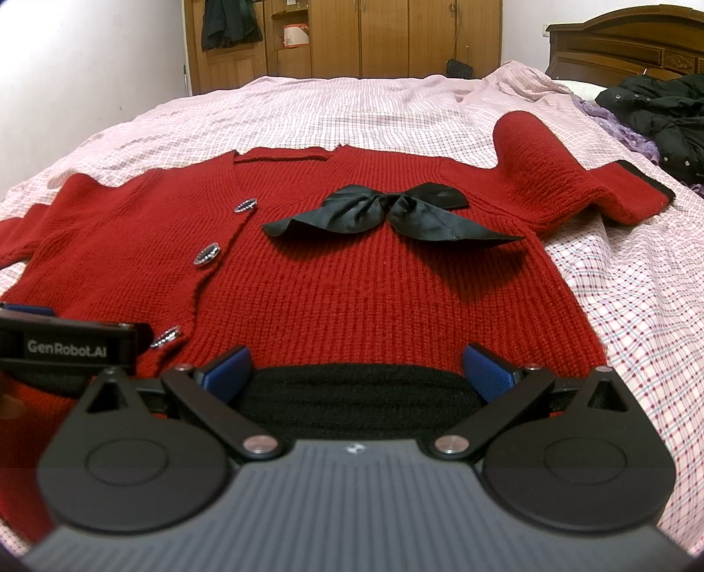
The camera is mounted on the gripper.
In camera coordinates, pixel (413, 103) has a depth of 0.613 m.
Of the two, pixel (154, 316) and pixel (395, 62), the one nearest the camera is pixel (154, 316).
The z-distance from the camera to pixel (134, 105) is 2.010 m.
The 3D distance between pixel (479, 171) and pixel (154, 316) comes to 0.322 m.
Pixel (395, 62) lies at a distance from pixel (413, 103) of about 2.126 m.
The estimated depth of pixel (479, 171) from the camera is 0.318 m.
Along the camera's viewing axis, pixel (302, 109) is 0.631 m out.
